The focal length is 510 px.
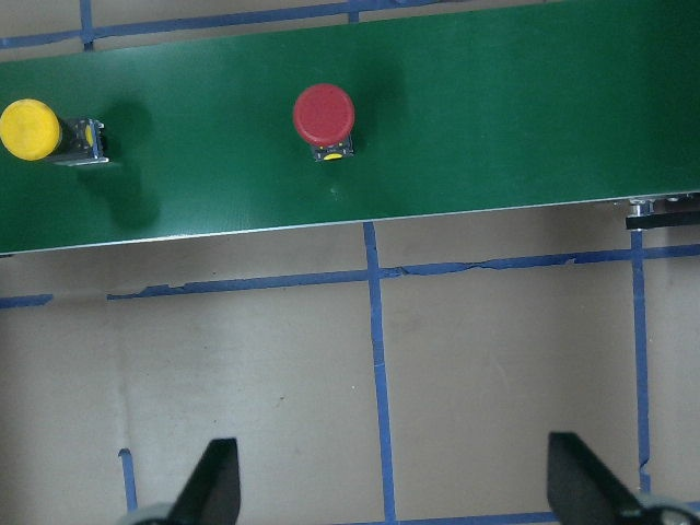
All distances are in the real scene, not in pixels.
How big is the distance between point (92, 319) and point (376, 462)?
30.0 cm

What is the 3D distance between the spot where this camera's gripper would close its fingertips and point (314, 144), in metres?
0.217

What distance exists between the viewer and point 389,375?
475 millimetres

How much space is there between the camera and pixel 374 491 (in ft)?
1.583

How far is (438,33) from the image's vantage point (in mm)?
381

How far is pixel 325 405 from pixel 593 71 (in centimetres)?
35.9

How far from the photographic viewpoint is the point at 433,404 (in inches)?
18.71

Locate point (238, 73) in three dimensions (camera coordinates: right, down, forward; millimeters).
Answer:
(-86, -144, 388)

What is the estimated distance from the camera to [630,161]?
38.2 centimetres

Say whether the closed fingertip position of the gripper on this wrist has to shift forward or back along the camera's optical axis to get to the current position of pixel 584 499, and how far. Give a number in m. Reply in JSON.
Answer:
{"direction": "back", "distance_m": 0.038}

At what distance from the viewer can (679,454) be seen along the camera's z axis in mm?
472

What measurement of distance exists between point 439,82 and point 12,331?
0.449 meters

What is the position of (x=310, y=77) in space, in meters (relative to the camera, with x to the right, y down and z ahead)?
(-0.032, -0.141, 0.386)

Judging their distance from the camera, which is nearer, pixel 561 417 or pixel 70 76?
pixel 70 76

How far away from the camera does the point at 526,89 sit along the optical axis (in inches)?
15.02

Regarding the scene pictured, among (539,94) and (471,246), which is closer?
(539,94)

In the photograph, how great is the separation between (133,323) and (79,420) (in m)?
0.110

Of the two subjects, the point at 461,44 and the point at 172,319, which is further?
the point at 172,319

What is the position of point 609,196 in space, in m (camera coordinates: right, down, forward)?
(0.194, -0.050, 0.383)

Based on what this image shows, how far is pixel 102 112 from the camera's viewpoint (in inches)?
15.49

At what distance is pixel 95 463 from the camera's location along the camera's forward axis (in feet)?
1.602

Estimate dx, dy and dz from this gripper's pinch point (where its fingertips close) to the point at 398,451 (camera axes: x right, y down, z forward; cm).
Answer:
(3.2, 12.0, 31.9)

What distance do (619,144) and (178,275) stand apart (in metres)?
0.387

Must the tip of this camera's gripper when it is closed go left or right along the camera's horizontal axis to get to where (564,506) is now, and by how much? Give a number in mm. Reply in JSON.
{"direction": "right", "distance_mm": 44}

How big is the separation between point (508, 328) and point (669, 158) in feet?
0.624
